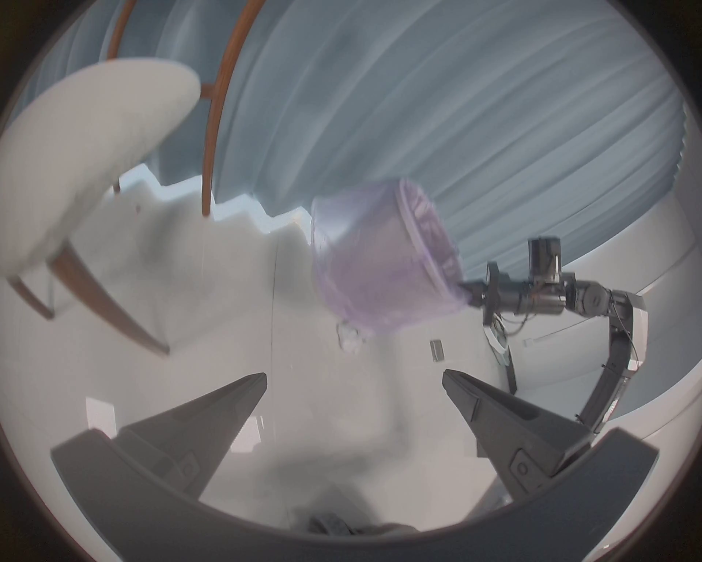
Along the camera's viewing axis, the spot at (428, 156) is 48.9 cm out.
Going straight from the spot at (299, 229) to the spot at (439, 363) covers 93.0 cm.
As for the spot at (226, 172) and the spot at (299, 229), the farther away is the spot at (299, 229).
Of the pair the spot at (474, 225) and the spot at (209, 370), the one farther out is the spot at (474, 225).
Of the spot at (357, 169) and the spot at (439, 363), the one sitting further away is the spot at (439, 363).
